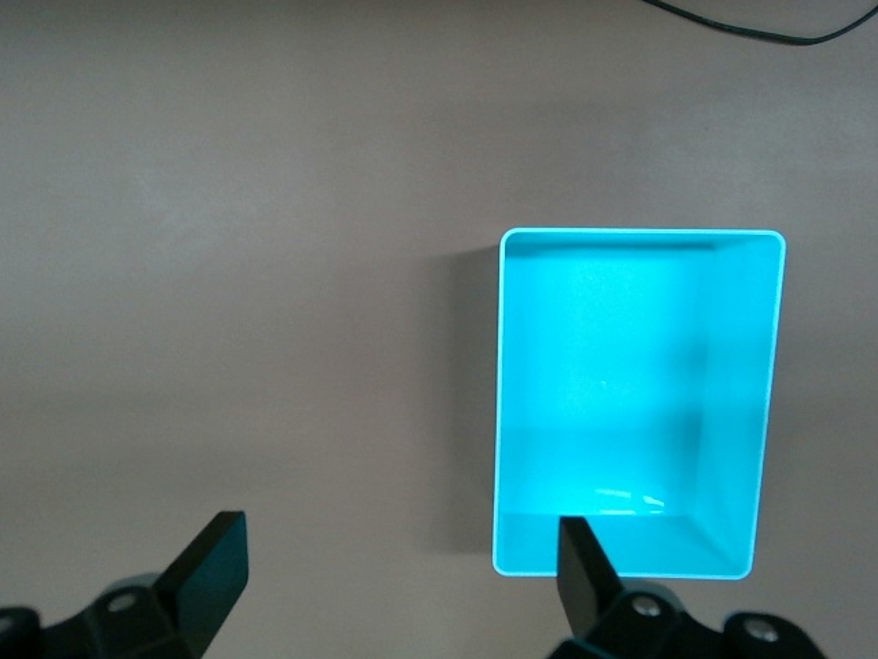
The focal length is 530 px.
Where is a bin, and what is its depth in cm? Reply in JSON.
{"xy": [602, 386], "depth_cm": 56.3}
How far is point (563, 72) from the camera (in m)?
0.521
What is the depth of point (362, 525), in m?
0.598
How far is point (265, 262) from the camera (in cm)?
55.7
